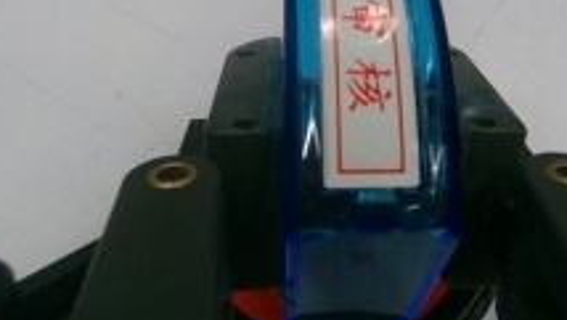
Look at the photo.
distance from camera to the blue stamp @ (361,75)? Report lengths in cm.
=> 7.5cm
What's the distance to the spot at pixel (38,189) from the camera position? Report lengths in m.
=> 0.135m
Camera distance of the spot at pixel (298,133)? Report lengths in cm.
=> 7.6cm
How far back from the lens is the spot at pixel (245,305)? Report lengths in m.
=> 0.101m
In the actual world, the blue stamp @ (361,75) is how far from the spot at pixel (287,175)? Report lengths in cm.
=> 1.7cm
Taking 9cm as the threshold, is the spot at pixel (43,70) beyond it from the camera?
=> Yes
